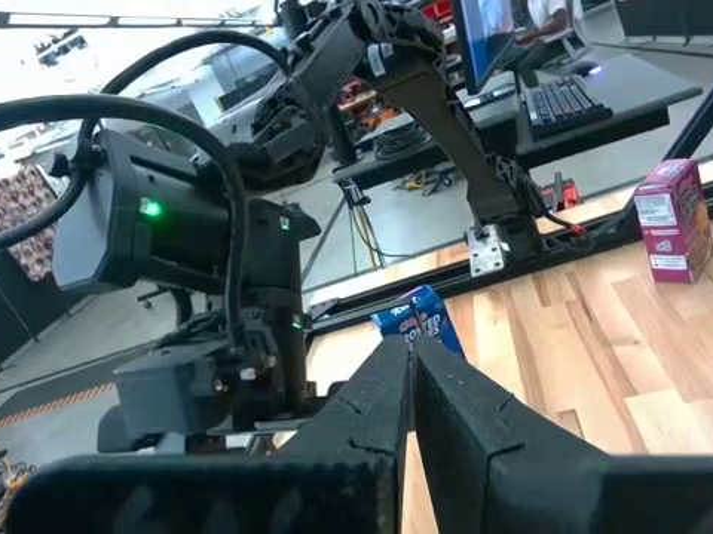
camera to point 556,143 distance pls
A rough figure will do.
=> 40 in
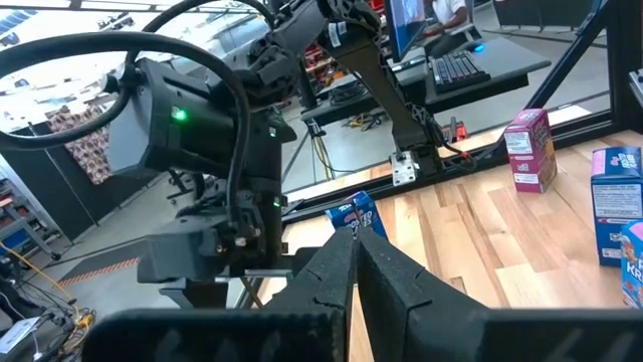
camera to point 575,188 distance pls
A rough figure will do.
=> 21 in
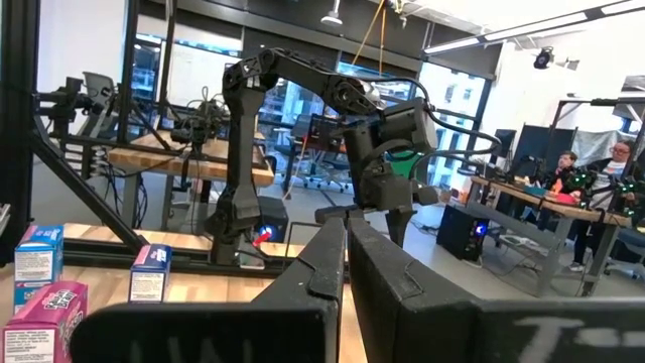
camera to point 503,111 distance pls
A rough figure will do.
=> 178 in
